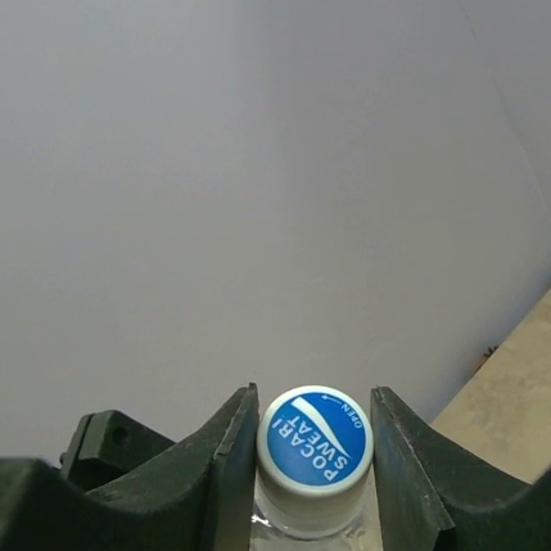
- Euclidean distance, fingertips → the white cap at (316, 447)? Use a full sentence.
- The white cap at (316, 447) sits 0.7 inches from the gripper's fingertips.
